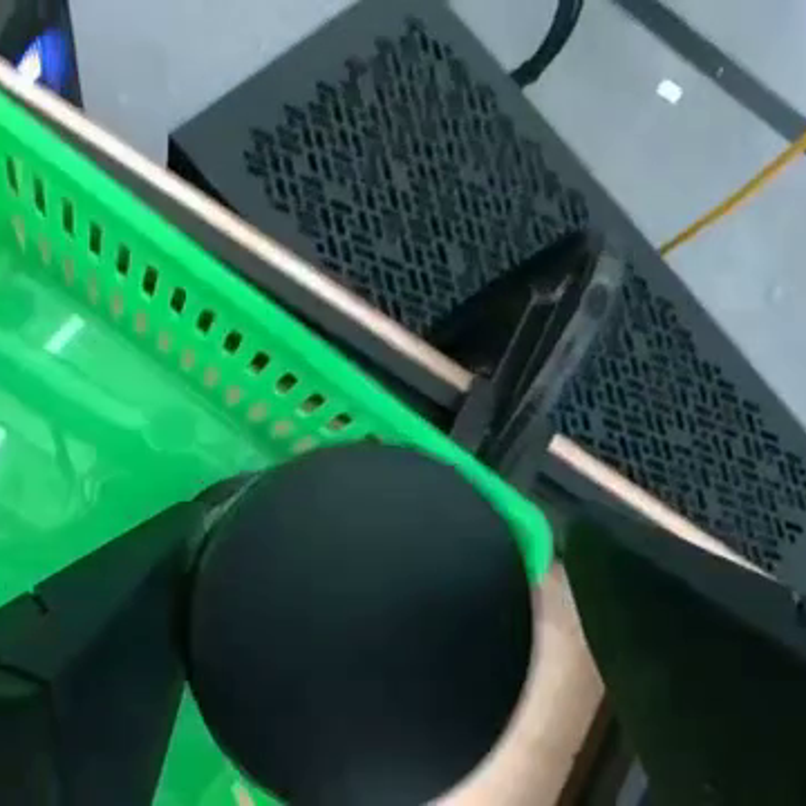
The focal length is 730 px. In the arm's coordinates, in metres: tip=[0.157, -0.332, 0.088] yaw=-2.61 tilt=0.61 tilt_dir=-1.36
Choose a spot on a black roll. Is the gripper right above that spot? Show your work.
Black roll: pixel (357, 592)
Spot straight below the gripper: (380, 528)
Offset right in the picture ≈ -0.010 m
Offset up in the picture ≈ -0.008 m
Picture right, in the arm's axes = (cos(yaw), sin(yaw)) = (cos(-2.61), sin(-2.61)) = (-0.862, -0.507)
Picture up, in the arm's axes = (-sin(yaw), cos(yaw)) = (0.507, -0.862)
Move = offset right × picture right + offset up × picture up = -0.010 × (-0.862, -0.507) + (-0.008) × (0.507, -0.862) = (0.005, 0.012) m
Goal = tip + move = (0.157, -0.332) + (0.005, 0.012) = (0.162, -0.320) m
Length of the move = √(0.005² + 0.012²) = 0.013 m
Lined up (within 0.02 m)? 0.013 < 0.02, so yes
